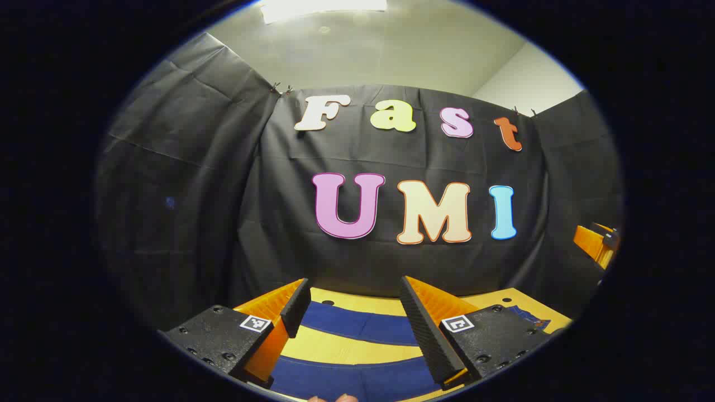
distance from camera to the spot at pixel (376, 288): 74cm
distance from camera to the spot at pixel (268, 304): 9cm
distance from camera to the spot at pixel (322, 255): 78cm
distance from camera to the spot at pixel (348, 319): 54cm
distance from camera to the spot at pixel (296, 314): 10cm
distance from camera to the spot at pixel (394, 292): 73cm
